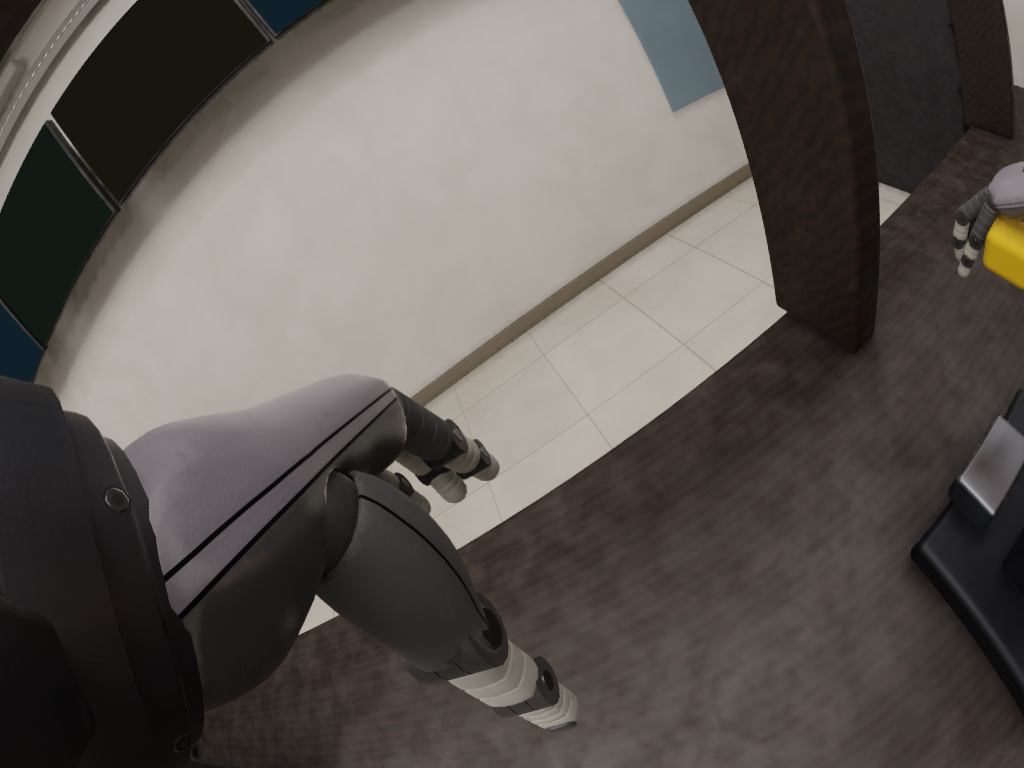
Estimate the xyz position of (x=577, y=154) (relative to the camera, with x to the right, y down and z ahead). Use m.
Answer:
(0.321, -1.126, 1.802)

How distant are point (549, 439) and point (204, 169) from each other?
76.68 inches

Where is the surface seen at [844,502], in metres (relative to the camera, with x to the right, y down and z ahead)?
(0.358, 0.128, 0.332)

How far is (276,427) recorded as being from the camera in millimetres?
64

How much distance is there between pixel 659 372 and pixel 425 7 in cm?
186.6

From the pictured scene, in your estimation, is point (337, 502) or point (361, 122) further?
point (361, 122)

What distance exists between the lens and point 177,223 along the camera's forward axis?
1.366 metres

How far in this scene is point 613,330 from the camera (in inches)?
74.71

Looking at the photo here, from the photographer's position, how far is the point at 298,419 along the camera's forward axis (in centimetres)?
7.3

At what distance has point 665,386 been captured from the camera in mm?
1535

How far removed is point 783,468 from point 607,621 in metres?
0.266

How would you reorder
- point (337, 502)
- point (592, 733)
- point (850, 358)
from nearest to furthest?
point (337, 502), point (592, 733), point (850, 358)

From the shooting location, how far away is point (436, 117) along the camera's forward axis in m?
1.531

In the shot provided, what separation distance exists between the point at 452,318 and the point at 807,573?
1962mm

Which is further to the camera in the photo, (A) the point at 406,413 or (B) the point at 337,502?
(A) the point at 406,413

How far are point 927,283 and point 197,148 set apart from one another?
234.4cm

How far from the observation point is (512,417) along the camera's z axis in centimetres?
188.5

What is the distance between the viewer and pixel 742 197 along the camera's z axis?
2020 millimetres

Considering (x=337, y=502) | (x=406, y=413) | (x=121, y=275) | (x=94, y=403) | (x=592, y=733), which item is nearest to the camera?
(x=337, y=502)

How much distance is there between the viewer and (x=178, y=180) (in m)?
1.267

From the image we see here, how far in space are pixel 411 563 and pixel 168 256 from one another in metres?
2.197

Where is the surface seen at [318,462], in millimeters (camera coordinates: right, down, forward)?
(-35, 14, 68)

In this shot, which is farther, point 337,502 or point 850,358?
point 850,358
